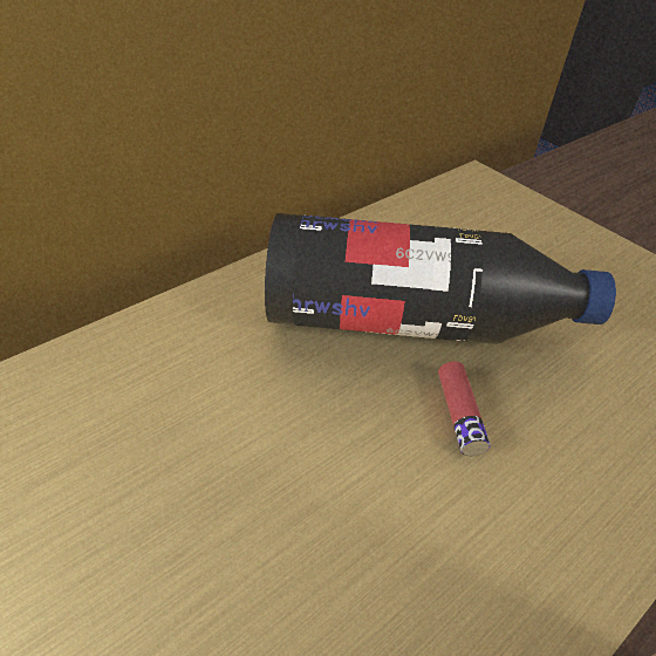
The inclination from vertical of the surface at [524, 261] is 58 degrees.
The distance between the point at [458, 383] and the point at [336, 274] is 84mm.
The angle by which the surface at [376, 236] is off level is 6 degrees.
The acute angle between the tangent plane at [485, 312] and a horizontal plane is 74 degrees.
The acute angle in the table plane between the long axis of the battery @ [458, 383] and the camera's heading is 7 degrees.
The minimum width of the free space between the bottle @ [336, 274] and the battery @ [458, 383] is 15mm.
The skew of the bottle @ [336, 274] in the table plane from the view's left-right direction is 6 degrees.
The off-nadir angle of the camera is 45 degrees.
